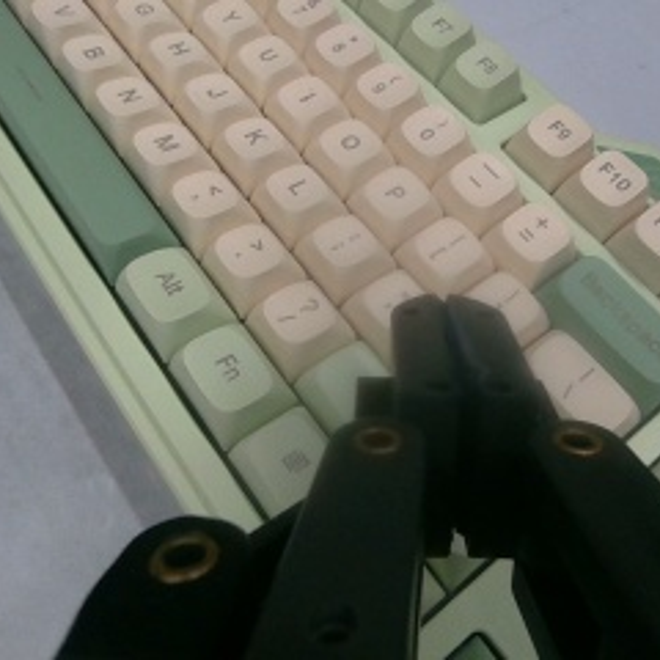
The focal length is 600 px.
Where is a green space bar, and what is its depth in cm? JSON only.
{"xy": [116, 221], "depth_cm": 13.2}
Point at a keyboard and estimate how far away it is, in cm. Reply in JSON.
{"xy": [265, 166], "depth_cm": 14.5}
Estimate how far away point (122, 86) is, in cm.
15.0
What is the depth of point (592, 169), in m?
0.149
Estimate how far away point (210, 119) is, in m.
0.150
